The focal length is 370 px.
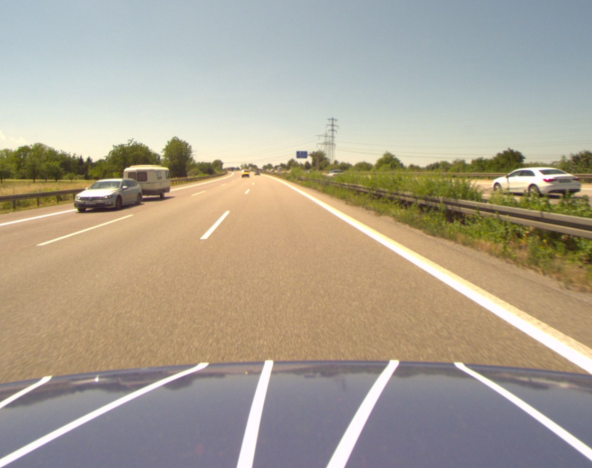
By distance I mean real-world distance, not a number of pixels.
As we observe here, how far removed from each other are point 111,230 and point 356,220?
7.50 metres

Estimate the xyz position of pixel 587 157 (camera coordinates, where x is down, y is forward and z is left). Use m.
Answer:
(-6.37, 31.16, -23.40)

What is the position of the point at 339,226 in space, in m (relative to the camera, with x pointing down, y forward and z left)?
(-0.27, 10.77, -1.17)

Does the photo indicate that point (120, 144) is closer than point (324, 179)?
No

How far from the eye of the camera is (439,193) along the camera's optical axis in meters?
10.2

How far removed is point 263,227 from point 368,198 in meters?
6.81

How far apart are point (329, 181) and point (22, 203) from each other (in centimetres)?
1947

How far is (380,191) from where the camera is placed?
1520 centimetres

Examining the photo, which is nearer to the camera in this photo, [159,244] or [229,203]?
[159,244]

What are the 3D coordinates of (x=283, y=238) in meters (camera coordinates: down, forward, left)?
(0.08, 8.98, 0.34)

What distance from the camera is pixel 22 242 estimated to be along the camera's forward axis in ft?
31.0

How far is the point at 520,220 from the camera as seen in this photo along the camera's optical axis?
7.33 metres

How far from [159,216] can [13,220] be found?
6121 mm

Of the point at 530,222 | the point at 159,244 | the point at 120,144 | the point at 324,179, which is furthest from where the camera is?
the point at 120,144

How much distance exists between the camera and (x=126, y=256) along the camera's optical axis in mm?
7569

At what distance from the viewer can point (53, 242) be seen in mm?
9291

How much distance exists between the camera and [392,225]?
1087 centimetres

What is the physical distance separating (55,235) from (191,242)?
4.83 metres

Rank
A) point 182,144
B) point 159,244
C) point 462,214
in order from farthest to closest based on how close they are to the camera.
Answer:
1. point 182,144
2. point 462,214
3. point 159,244

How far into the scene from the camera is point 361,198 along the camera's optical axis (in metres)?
19.2

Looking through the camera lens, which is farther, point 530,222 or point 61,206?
point 61,206

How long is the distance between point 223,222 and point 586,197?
1441 cm

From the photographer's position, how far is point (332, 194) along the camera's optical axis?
2166 cm
